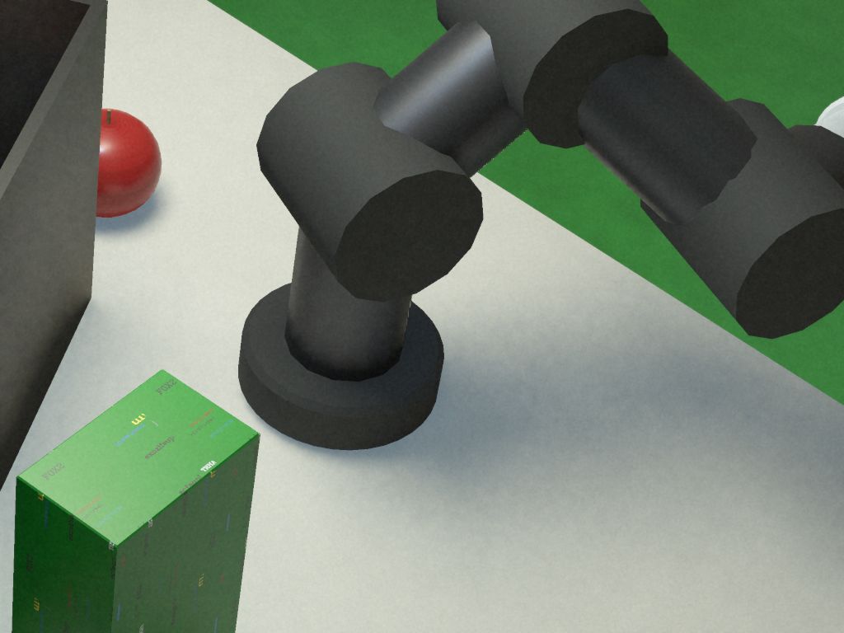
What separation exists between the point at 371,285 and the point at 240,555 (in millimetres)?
182

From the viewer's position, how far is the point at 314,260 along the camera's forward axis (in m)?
1.312

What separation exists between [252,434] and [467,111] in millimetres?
240

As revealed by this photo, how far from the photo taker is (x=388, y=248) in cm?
127.2

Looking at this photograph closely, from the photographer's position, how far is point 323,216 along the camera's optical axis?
1.261 m

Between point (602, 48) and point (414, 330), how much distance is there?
236 millimetres

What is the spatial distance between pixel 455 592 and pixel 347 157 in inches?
9.71

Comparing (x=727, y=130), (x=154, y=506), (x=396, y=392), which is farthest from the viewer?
(x=396, y=392)

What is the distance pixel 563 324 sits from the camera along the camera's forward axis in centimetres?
147.4

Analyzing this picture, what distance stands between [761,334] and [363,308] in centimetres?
22.1

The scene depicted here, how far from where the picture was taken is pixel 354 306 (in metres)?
1.321

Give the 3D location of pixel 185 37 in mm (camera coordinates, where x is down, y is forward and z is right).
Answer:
(-193, 1638, -164)

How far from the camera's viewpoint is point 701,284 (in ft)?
9.124

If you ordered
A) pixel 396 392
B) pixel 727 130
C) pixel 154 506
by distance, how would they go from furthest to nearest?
pixel 396 392 > pixel 727 130 > pixel 154 506

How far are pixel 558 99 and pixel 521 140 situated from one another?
168.3cm

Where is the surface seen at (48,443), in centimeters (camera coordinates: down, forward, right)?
(7.2, 134.0, -21.2)

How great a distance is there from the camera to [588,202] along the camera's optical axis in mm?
2865

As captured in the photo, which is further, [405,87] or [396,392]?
[396,392]

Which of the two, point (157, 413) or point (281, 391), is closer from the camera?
point (157, 413)

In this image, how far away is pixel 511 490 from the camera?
4.470 ft

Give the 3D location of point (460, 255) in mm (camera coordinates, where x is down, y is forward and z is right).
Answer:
(-33, 1305, 21)

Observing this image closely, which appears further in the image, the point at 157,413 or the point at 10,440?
the point at 10,440

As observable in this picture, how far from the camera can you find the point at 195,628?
1.183 metres
